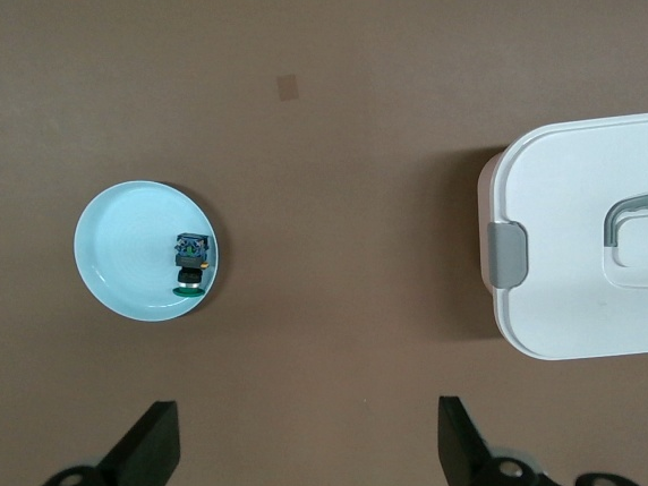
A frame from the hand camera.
Operator: Compute the depth difference, the surface at (85, 274) minus the surface at (587, 346). Answer in centimeters. Number only.
Robot: 13.9
Operator: Please tell me the depth of the surface at (11, 365) as seen from the camera. Answer in centimeters. Number only.
Robot: 62.3
Operator: Does the surface at (559, 425) fall at a range of less than 130 cm from the camera? Reply YES or NO.
Robot: YES
